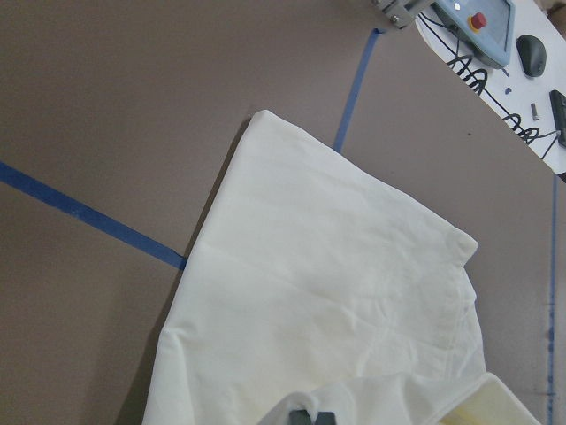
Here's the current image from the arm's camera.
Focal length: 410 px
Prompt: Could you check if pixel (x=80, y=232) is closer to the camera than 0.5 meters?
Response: yes

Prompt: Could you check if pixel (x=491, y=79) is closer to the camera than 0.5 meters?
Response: no

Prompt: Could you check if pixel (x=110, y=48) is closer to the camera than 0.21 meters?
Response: no

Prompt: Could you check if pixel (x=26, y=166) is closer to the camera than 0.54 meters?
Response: yes

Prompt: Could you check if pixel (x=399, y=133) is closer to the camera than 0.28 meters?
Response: no

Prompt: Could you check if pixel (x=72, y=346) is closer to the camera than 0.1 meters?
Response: no

